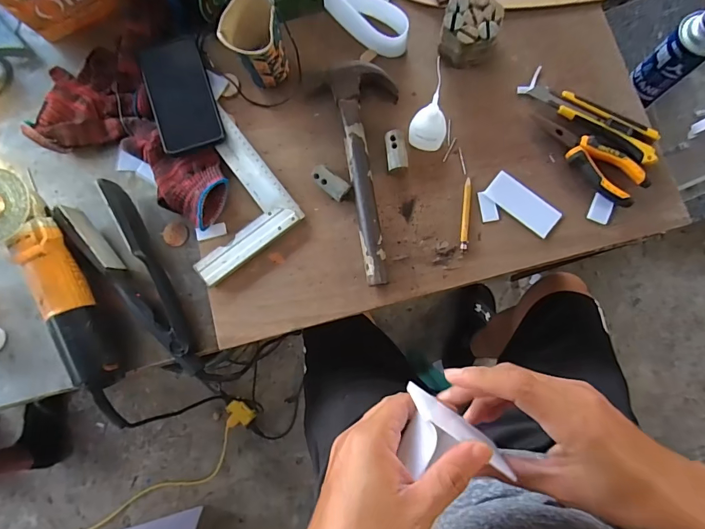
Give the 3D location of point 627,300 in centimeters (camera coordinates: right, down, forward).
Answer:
(79.1, 10.4, 118.4)

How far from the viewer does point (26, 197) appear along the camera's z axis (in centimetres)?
48.3

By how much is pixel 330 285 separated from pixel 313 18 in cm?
37.0

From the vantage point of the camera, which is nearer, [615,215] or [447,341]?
[615,215]

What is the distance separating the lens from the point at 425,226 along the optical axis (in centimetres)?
51.7

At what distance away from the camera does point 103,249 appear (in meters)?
0.52

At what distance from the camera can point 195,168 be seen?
536 millimetres

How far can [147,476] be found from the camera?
1.22m

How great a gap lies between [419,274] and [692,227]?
3.784ft

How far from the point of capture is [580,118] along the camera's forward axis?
1.682 feet

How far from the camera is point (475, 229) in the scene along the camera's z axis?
0.51m

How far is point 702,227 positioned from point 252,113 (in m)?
1.34

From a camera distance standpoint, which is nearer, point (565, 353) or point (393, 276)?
point (393, 276)

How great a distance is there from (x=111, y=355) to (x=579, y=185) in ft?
2.02

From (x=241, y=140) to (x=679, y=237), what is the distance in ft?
4.29

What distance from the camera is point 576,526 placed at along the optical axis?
0.32 metres

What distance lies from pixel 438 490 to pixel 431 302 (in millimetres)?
979

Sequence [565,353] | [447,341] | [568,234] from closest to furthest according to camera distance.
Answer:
[568,234] < [565,353] < [447,341]

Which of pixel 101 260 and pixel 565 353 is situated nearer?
pixel 101 260

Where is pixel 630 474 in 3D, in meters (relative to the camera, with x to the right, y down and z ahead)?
(0.174, 0.132, 0.258)

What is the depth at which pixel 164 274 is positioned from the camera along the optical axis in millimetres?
531

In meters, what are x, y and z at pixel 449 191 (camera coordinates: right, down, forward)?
(0.123, -0.093, 0.523)

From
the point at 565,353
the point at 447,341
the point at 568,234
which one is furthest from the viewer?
the point at 447,341
